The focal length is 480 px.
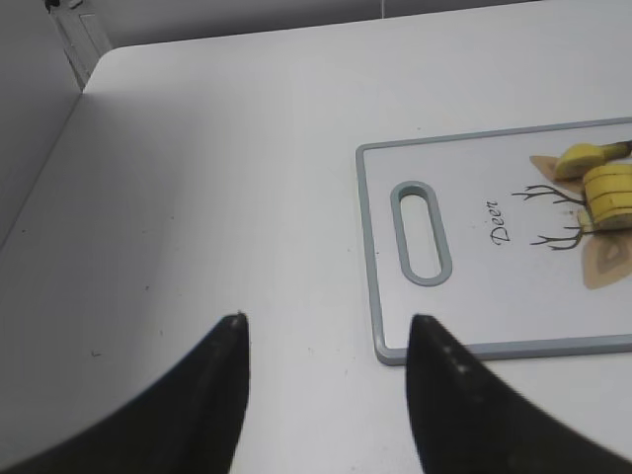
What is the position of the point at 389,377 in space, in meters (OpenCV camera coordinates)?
(0.048, 0.107, 0.335)

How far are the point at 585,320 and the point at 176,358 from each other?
29.3 centimetres

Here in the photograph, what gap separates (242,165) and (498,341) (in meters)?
0.285

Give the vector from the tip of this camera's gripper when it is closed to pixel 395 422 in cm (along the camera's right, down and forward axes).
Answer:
(4.7, 9.7, 19.6)

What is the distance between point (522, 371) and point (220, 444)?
0.288 metres

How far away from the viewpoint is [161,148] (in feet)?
1.679

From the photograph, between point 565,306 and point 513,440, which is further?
point 565,306

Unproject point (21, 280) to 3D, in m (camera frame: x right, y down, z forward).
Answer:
(-0.254, 0.049, 0.417)

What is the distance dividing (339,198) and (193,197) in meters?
0.140

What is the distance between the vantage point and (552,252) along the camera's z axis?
1.244ft

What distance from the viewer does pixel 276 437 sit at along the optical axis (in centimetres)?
31.7

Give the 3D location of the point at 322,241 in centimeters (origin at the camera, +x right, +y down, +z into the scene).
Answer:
(0.3, 1.6, 41.5)

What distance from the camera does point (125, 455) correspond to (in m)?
0.064

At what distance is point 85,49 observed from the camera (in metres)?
0.664

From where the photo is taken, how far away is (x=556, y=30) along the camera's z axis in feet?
1.902

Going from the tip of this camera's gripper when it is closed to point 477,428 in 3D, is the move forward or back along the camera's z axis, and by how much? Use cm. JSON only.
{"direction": "back", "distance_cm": 4.7}

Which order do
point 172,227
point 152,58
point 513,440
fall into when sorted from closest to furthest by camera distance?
point 513,440 < point 172,227 < point 152,58

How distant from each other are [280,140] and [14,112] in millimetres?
253

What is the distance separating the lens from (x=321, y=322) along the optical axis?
14.43 inches

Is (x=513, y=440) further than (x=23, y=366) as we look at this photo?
No

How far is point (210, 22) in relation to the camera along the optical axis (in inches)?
26.07

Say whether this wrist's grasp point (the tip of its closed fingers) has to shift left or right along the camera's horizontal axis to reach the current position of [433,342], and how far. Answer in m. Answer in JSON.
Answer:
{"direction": "right", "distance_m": 0.021}

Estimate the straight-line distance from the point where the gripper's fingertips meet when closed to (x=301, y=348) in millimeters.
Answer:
242

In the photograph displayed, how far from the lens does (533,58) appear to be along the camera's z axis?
54.8 centimetres

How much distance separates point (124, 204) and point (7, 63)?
0.169 meters

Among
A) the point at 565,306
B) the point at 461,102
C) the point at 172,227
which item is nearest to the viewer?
the point at 565,306
